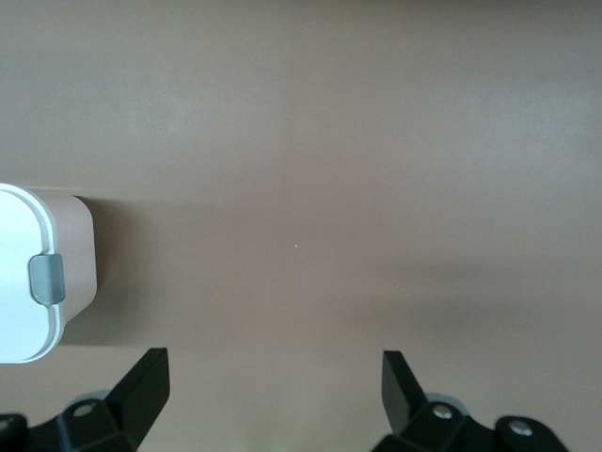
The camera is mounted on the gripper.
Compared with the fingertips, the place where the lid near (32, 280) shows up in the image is higher.
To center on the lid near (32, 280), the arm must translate left.
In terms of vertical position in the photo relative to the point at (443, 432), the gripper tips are further up.
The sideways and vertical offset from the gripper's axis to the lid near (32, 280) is 325 millimetres left and 39 millimetres down.
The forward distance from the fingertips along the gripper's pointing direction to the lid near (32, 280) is 288 millimetres.
